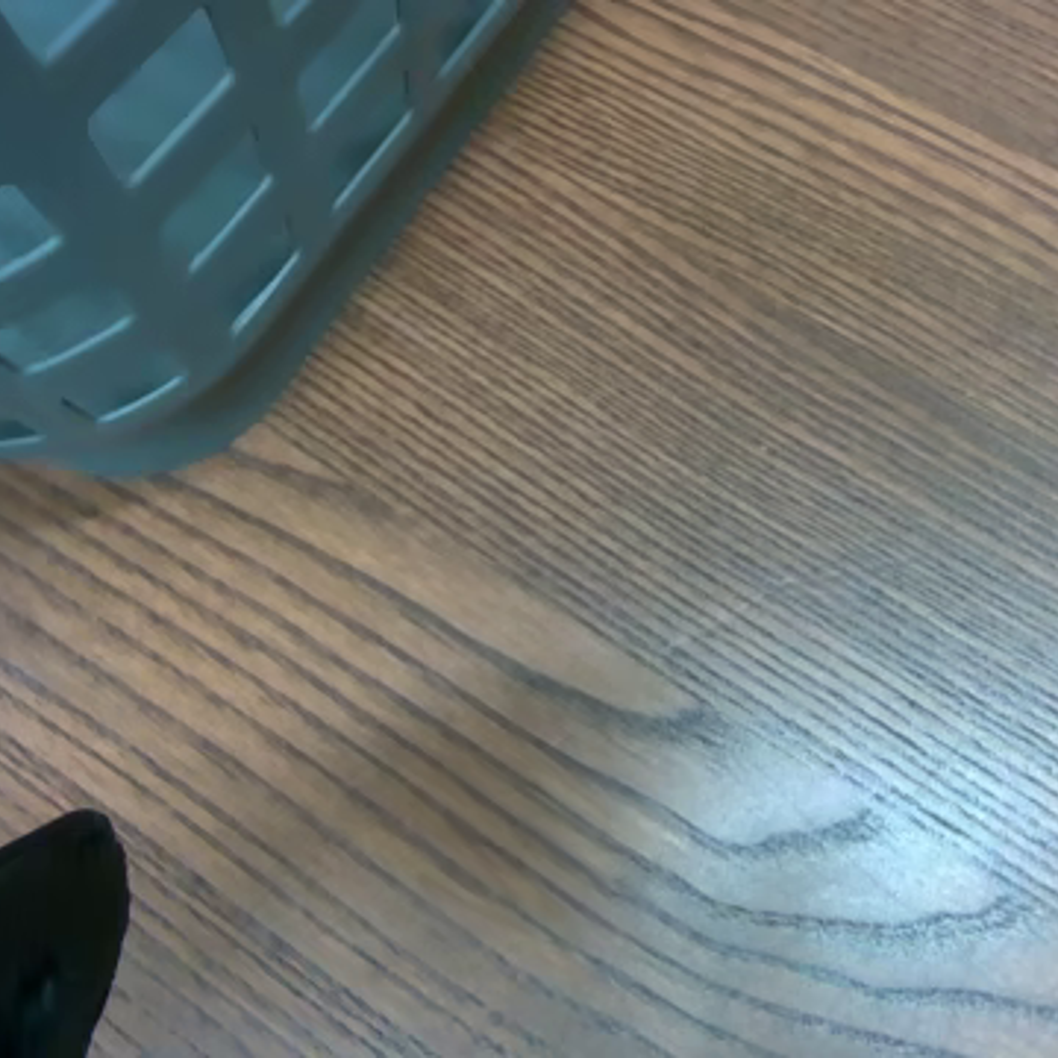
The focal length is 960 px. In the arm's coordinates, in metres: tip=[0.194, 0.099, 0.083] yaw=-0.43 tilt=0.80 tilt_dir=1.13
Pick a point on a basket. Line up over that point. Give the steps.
Basket: pixel (33, 180)
Spot straight below the gripper: (600, 869)
Offset right in the image ~ -0.067 m
Offset up in the image ~ 0.075 m
Image right, in the arm's axes = (cos(yaw), sin(yaw)) = (cos(-0.43), sin(-0.43)) = (0.909, -0.417)
Image up, in the arm's axes = (-sin(yaw), cos(yaw)) = (0.417, 0.909)
Move = offset right * image right + offset up * image up = -0.067 * (0.909, -0.417) + 0.075 * (0.417, 0.909) = (-0.030, 0.096) m
New position = tip + move = (0.194, 0.099) + (-0.030, 0.096) = (0.164, 0.195) m
Distance to move = sqrt((-0.030)**2 + 0.096**2) = 0.101 m
Lined up to begin with (within 0.02 m)? 0.101 >= 0.02, so no
